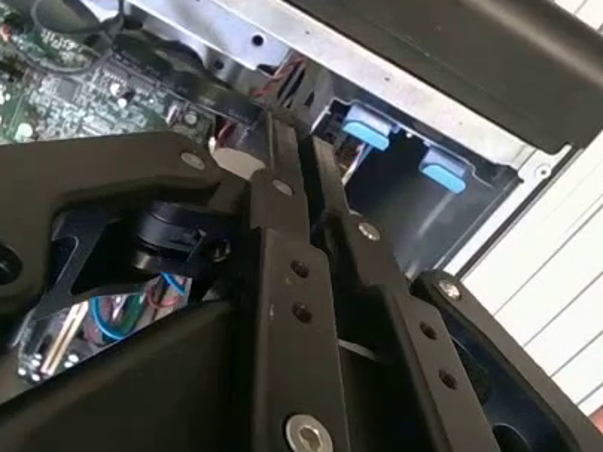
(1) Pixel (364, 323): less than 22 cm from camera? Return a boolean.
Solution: true
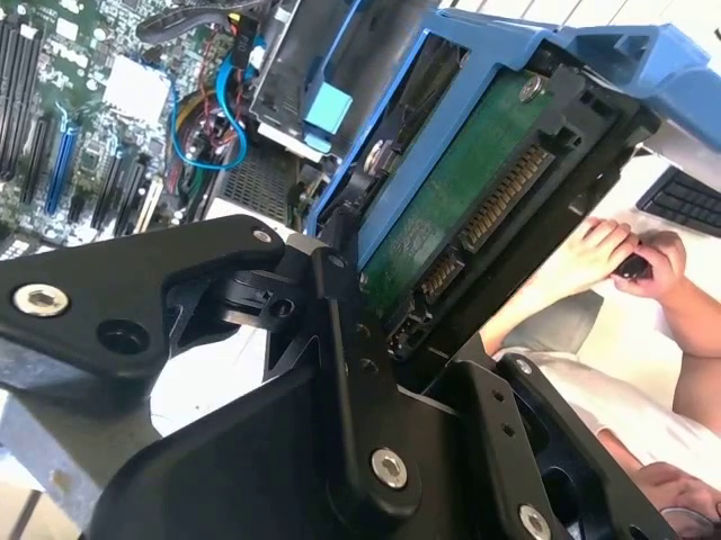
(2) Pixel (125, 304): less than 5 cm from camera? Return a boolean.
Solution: false
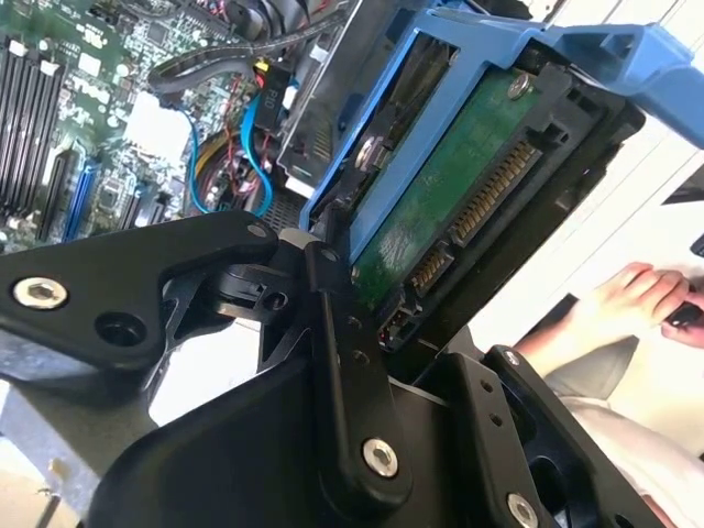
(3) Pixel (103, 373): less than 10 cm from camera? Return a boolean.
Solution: true
